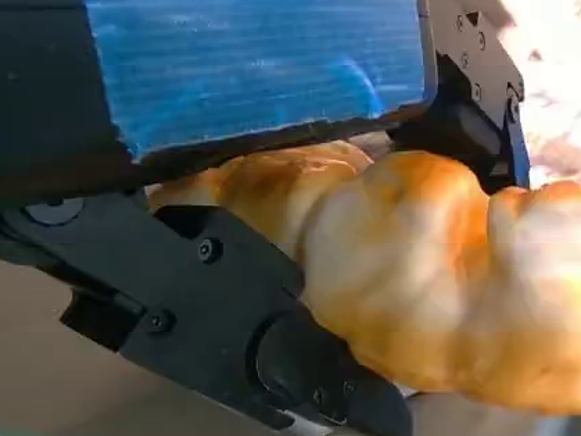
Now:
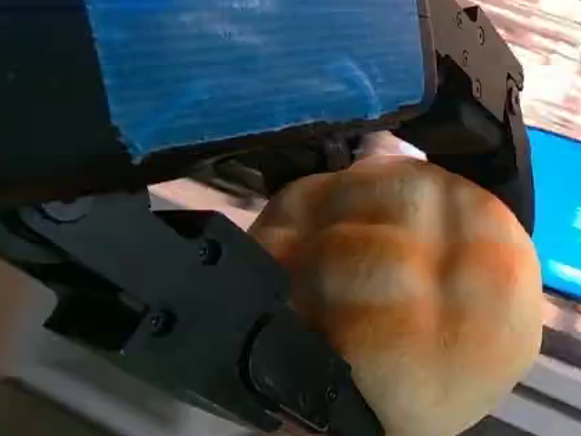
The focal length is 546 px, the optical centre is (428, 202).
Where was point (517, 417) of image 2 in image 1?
out of view
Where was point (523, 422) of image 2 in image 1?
out of view
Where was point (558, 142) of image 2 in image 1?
out of view
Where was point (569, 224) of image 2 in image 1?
out of view
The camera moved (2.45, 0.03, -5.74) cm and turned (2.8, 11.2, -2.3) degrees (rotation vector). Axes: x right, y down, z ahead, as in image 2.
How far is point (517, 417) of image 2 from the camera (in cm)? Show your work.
Match in image 1: out of view, so can't triangulate
Estimated depth: about 111.4 cm
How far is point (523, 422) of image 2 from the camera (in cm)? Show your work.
Match in image 1: out of view, so can't triangulate
Estimated depth: about 111.1 cm
